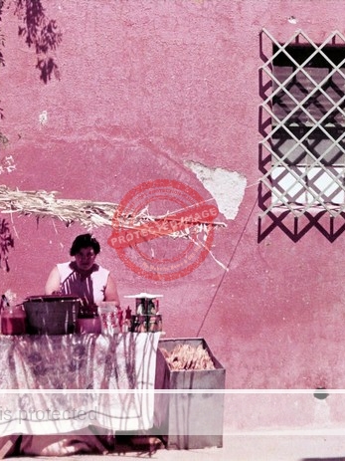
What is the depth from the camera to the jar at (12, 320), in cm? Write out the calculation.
Edge pixels: (13, 306), (13, 335)
Actual size across the line of sight ≈ 18.8 cm
Size in the image = 335 − 306 = 29 px
Focal length ≈ 870 px
Distance = focal length × actual size ÷ size in the image = 870 × 18.8 ÷ 29 = 564.0 cm
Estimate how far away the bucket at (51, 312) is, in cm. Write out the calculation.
Edge pixels: (22, 305), (80, 305)
Actual size across the line of sight ≈ 37.3 cm
Size in the image = 80 − 22 = 58 px
Distance = focal length × actual size ÷ size in the image = 870 × 37.3 ÷ 58 = 559.5 cm
